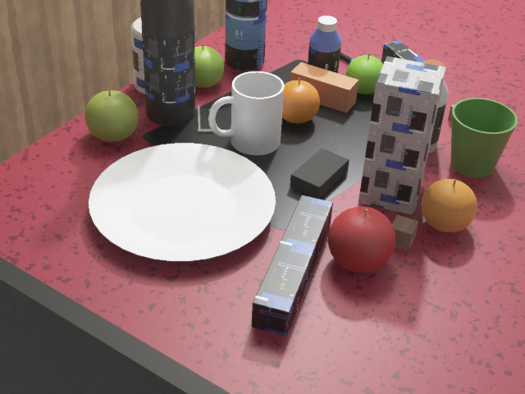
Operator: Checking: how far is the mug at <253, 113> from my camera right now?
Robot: around 1.16 metres
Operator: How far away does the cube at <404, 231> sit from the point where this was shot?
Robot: around 1.04 metres
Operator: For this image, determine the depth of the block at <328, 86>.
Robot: around 1.29 metres
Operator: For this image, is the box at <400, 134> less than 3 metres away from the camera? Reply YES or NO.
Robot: YES
